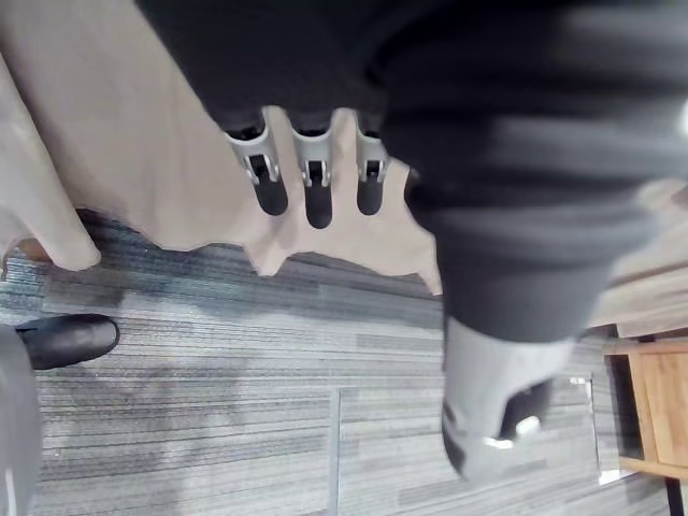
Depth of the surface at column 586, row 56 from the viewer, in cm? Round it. 4 centimetres from the camera.
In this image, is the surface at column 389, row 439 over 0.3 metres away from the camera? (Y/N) Y.
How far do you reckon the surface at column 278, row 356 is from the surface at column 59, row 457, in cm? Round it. Close to 34 centimetres.
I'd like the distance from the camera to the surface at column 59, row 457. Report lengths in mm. Approximately 452 millimetres.
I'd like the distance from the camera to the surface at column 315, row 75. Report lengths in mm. Close to 66 millimetres.
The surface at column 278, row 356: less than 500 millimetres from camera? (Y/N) N.
